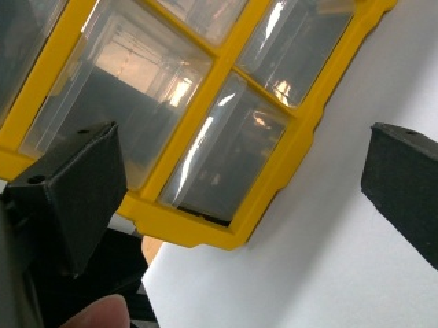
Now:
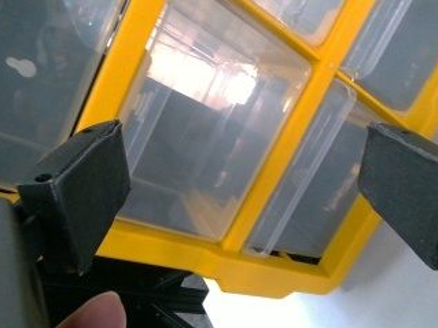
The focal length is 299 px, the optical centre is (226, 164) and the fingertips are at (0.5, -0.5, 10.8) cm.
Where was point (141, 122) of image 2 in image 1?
[73, 82]
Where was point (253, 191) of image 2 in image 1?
[166, 153]
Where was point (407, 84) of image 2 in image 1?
[295, 84]
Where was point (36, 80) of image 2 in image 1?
out of view
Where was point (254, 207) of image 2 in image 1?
[166, 166]
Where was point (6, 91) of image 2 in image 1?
out of view
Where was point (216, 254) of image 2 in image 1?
[134, 199]
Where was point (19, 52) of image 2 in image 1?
out of view
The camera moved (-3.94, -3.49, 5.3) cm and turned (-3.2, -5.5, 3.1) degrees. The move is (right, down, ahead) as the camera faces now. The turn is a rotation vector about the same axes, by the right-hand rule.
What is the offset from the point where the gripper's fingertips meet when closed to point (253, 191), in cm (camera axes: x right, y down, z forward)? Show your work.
Match in image 1: (166, 153)
Lens distortion: small
Without the rotation = (166, 153) rotated by (3.2, 5.5, -3.1) degrees = (194, 139)
Parallax in x = 194 - 253 = -59 px
Pixels from centre = 194 - 226 = -32 px
Depth = (focal length × move right - pixels from centre × move ahead) / parallax = (299 × (-3.94) - (-32) × 5.3) / (-59) = (-1178.06 - (-169.6)) / (-59) = -1008.46 / (-59) = 17.1 cm
Right of the camera = (x - centre x) × depth / focal length = (253 - 226) × 17.1 / 299 = 1.5 cm
Down from the camera = (y - centre y) × depth / focal length = (191 - 164) × 17.1 / 299 = 1.5 cm
From the fingertips = (right, down, depth) - fingertips = (1.5, 1.5, 17.1) - (0.5, -0.5, 10.8) = (1.0, 2.0, 6.3) cm
If I closed now, would that point be between the fingertips? no
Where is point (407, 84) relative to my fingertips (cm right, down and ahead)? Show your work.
Match in image 1: (295, 84)
Lens distortion: small
Without the rotation = (295, 84) rotated by (3.2, 5.5, -3.1) degrees = (322, 59)
Parallax in x = 322 - 407 = -85 px
Pixels from centre = 322 - 226 = 96 px
Depth = (focal length × move right - pixels from centre × move ahead) / parallax = (299 × (-3.94) - 96 × 5.3) / (-85) = (-1178.06 - 508.8) / (-85) = -1686.86 / (-85) = 19.8 cm
Right of the camera ≈ 12.1 cm
Down from the camera ≈ -5.4 cm
From the fingertips = (right, down, depth) - fingertips = (12.1, -5.4, 19.8) - (0.5, -0.5, 10.8) = (11.6, -4.9, 9.0) cm
If I closed now, would that point be between the fingertips? no
